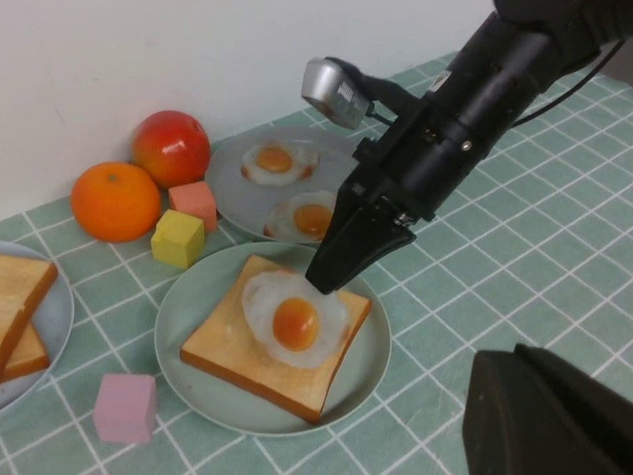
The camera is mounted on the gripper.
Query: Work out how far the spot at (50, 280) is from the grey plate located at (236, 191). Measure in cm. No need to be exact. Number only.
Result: 21
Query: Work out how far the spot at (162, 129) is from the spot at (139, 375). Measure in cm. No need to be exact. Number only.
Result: 25
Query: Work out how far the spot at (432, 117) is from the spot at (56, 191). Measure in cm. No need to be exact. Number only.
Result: 39
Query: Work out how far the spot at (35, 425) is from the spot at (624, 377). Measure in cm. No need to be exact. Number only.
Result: 46
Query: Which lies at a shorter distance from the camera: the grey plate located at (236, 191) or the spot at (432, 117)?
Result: spot at (432, 117)
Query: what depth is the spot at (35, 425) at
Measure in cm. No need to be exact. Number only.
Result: 41
